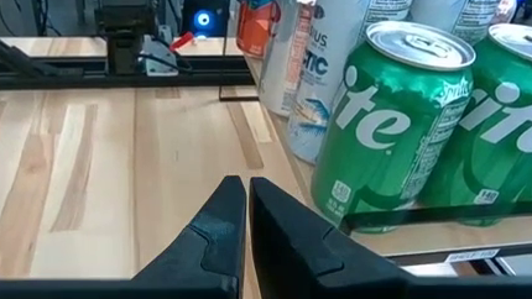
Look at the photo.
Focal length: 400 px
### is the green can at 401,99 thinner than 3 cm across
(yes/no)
No

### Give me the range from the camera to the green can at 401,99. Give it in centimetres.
About 19.3 cm from the camera.

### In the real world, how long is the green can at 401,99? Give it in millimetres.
108 mm end to end.

